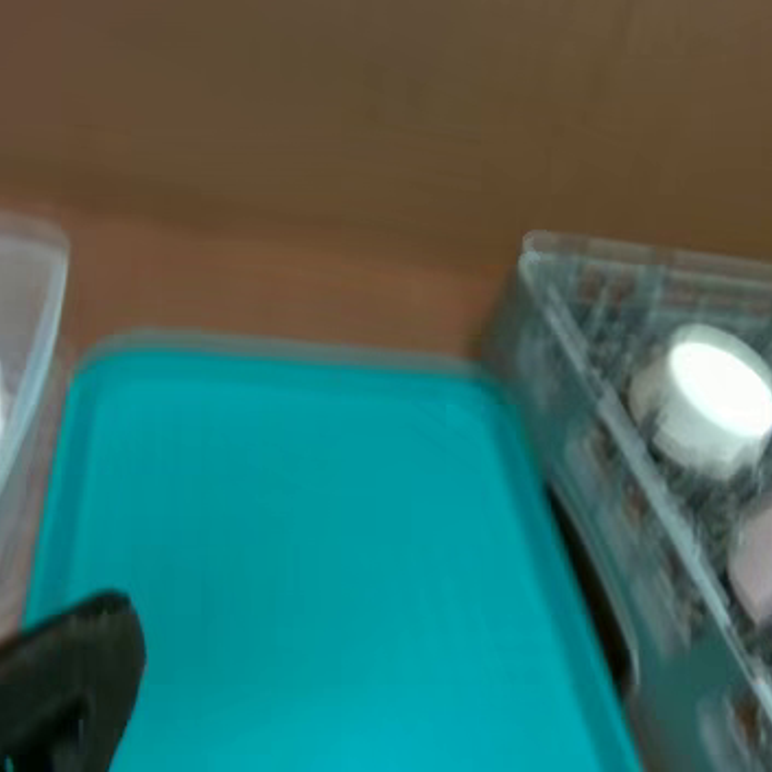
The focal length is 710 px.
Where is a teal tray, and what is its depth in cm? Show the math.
Position in the image: (298, 497)
Opposite edges: (38, 558), (563, 558)
Size in the image = 563 - 38 = 525 px
Physical size ≈ 30.0 cm
Depth = focal length · physical size / size in the image = 710 · 30.0 / 525 = 40.6 cm
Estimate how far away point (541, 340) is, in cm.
53.5
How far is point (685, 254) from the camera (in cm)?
75.8
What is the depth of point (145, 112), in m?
0.53
